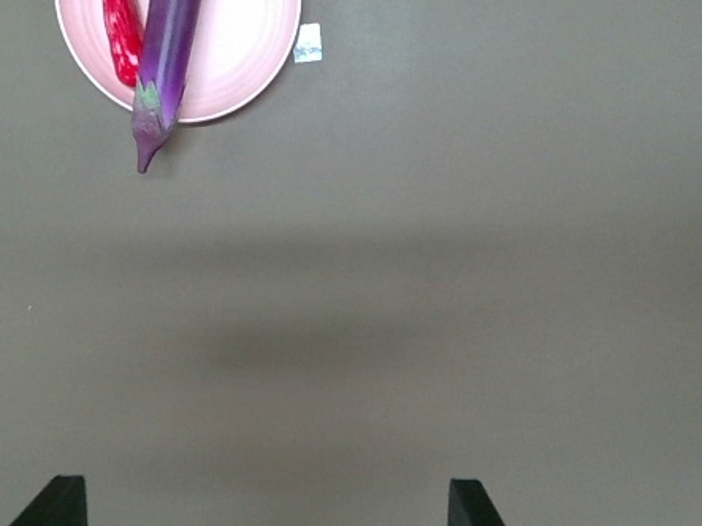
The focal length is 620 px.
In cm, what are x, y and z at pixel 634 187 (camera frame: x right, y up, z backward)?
(25.3, 6.8, -56.6)

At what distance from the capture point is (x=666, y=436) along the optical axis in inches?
24.55

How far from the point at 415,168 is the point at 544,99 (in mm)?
125

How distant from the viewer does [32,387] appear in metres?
0.568

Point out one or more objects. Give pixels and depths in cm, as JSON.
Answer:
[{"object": "pink plate", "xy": [249, 8], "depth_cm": 50.3}, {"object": "small white tag", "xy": [308, 46], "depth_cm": 51.8}]

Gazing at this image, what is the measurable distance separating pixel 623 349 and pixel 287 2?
1.443 ft

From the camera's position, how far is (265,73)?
19.82 inches

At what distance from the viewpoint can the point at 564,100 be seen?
54.4 centimetres

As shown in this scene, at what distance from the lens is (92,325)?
558mm

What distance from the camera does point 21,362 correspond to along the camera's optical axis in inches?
22.10

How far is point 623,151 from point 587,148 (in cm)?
3.3

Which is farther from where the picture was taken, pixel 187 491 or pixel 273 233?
pixel 187 491

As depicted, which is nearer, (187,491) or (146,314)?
(146,314)

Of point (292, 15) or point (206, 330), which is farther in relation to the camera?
point (206, 330)

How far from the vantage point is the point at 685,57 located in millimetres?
543

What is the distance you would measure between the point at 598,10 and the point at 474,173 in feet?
0.553

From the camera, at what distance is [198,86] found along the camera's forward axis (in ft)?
1.674

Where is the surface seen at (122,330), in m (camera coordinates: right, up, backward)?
(-0.214, -0.063, -0.561)
